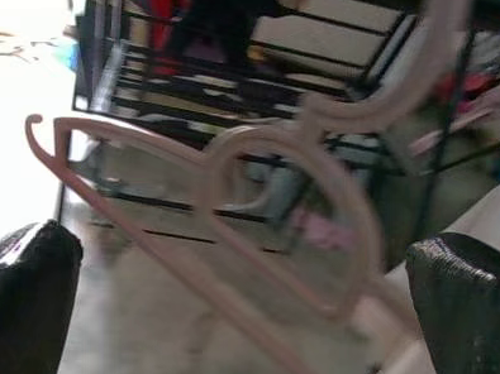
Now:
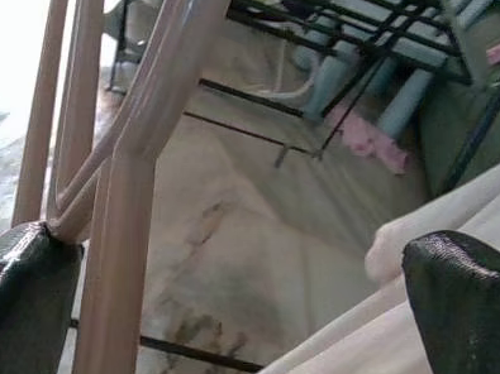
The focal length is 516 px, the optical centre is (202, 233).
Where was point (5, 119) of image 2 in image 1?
out of view
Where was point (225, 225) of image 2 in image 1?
[218, 329]
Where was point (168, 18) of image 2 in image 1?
moved
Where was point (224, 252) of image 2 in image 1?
[222, 354]
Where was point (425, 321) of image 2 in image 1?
on the gripper
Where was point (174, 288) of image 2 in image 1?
out of view
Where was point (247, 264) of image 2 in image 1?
[245, 363]
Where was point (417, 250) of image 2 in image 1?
on the gripper
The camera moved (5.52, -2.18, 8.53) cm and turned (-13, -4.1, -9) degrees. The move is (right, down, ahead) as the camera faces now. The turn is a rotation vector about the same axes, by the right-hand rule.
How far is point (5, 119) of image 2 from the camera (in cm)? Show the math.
Match in image 1: out of view, so can't triangulate
Depth ≈ 108.7 cm
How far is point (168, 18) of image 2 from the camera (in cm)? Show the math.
Match in image 1: it moved, so can't triangulate
Depth ≈ 8.5 cm
